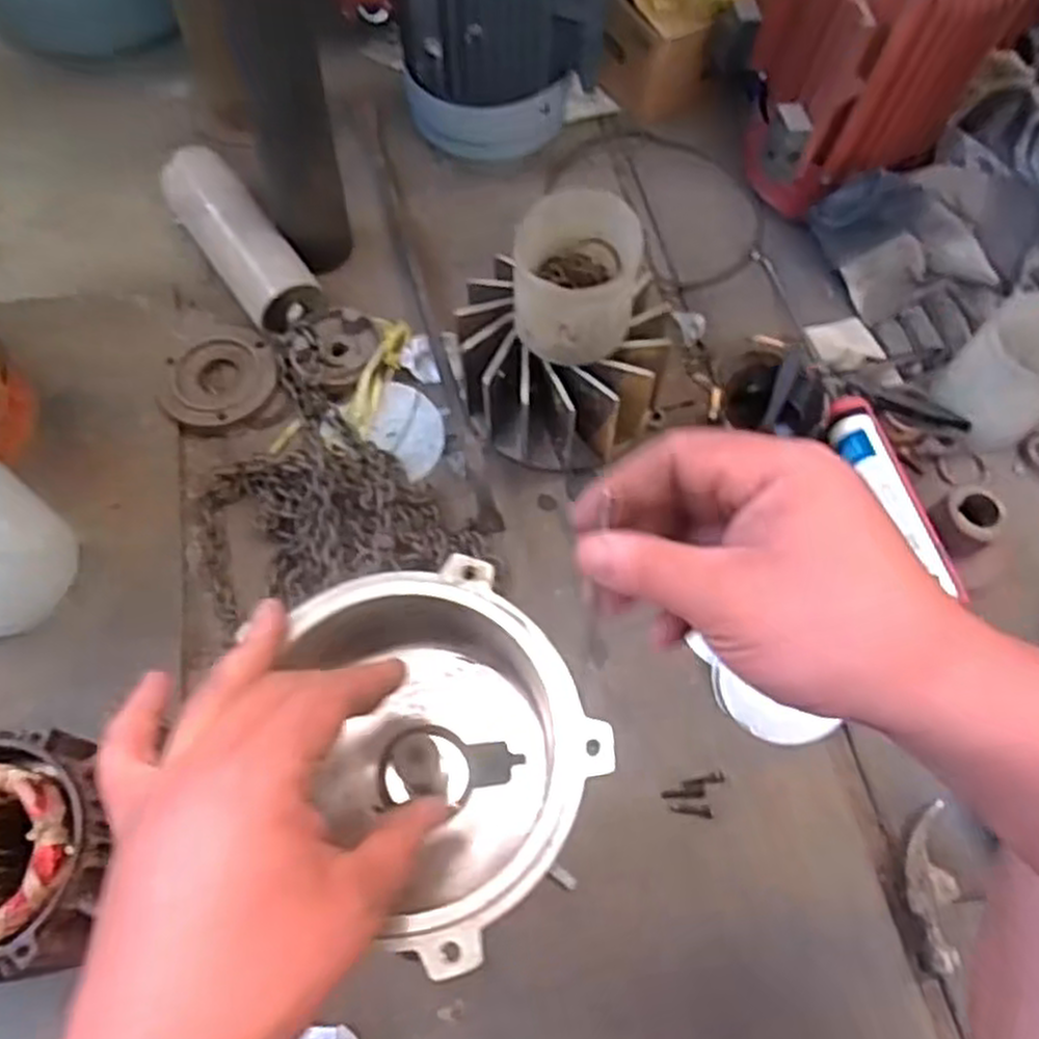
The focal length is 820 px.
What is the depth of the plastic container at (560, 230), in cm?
77.6
